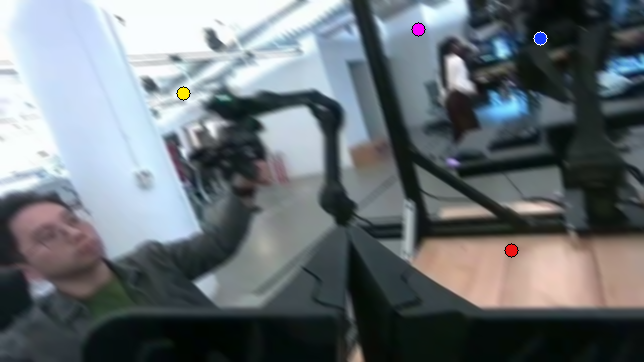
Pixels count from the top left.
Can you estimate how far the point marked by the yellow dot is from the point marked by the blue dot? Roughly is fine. 5507 mm
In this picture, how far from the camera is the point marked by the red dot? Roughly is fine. 663 mm
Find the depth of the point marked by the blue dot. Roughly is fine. 378 mm
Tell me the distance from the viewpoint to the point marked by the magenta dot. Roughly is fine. 5088 mm
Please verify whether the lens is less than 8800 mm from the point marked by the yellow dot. yes
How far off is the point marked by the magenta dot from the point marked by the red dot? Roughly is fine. 5225 mm
